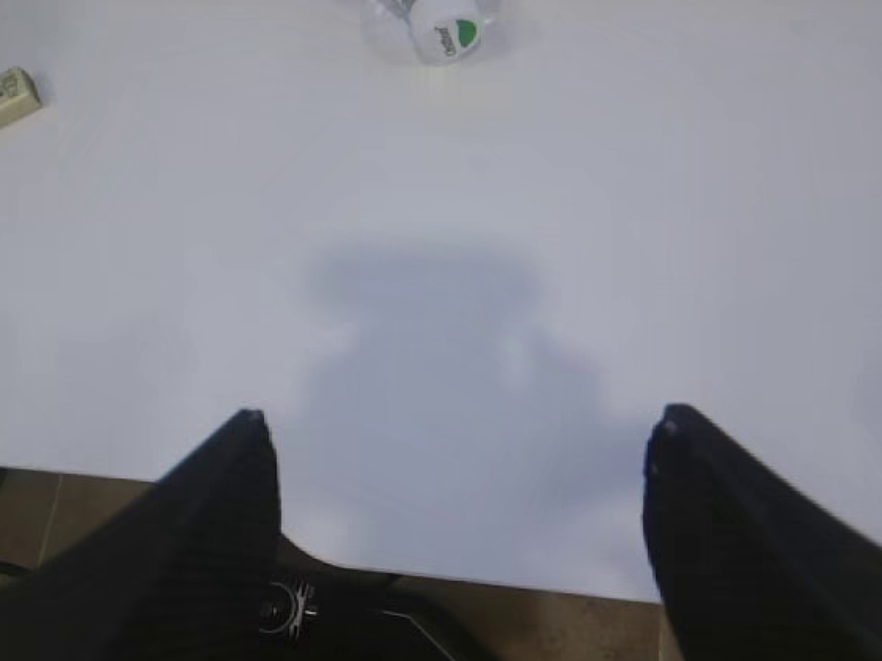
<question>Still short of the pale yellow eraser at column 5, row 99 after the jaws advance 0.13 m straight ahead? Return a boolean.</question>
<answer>True</answer>
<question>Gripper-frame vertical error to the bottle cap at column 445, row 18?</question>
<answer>3.2 cm up.</answer>
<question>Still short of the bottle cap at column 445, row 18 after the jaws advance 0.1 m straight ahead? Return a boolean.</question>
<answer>True</answer>
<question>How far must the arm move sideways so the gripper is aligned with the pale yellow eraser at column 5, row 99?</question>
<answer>22.0 cm left.</answer>
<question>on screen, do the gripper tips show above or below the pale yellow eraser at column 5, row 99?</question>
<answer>Below.</answer>
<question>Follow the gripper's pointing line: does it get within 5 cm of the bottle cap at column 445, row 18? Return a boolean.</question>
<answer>True</answer>
